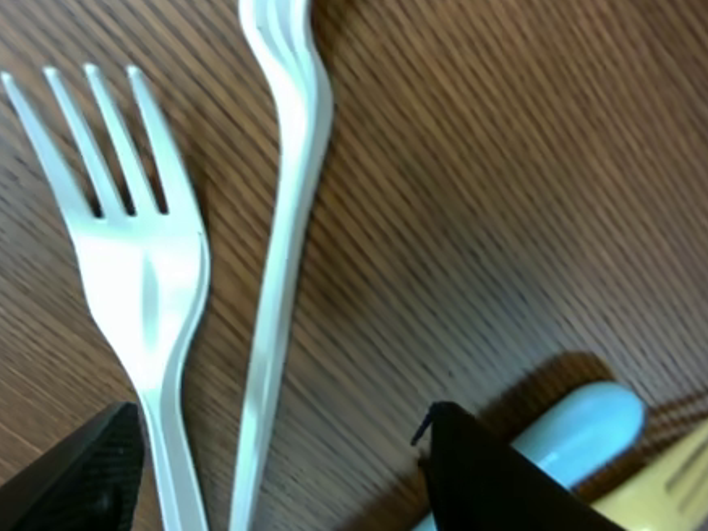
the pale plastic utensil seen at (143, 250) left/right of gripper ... left
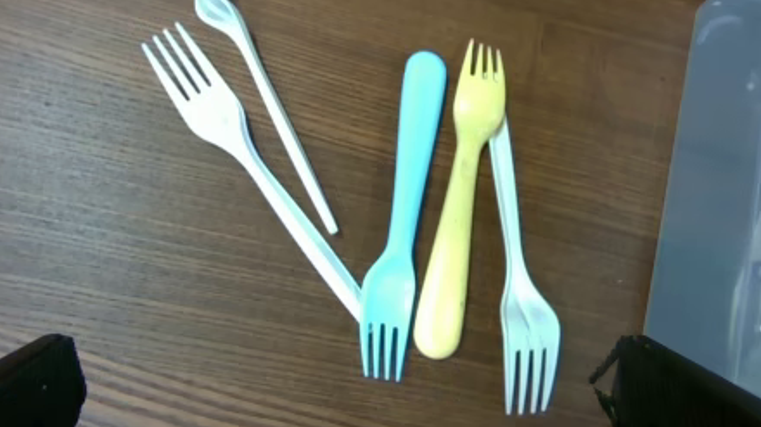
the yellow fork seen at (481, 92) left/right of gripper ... right
